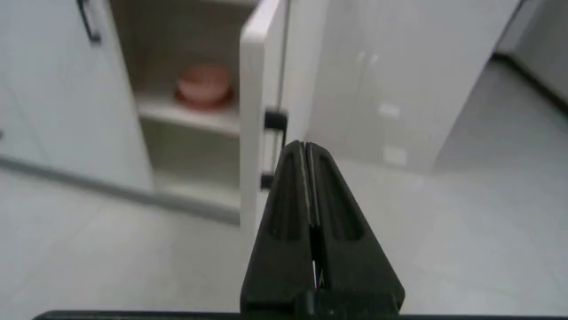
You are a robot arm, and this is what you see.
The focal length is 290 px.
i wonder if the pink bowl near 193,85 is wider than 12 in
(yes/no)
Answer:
No
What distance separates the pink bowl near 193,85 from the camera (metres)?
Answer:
It's roughly 0.754 m from the lens.
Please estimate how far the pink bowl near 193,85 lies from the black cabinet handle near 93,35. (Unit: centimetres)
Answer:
About 23.5 cm.
